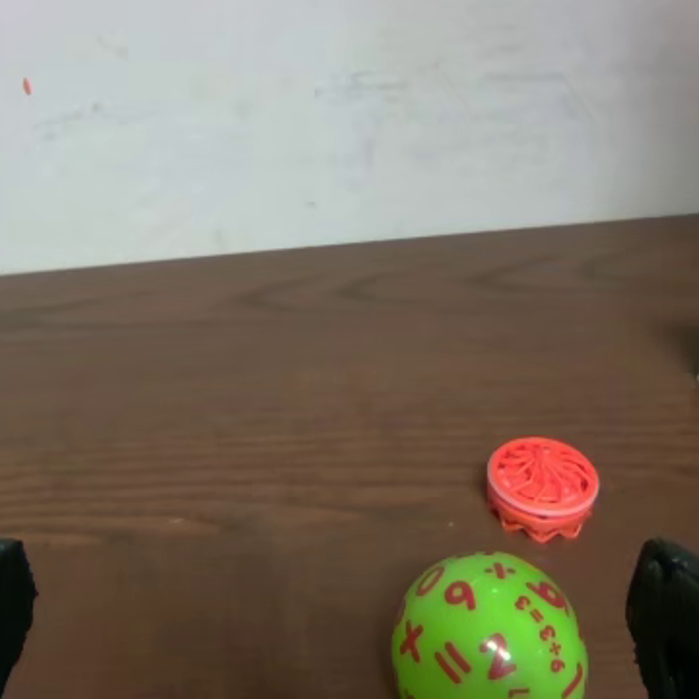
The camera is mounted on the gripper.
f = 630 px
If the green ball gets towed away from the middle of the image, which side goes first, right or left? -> right
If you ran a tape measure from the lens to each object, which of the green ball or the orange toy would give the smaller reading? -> the green ball
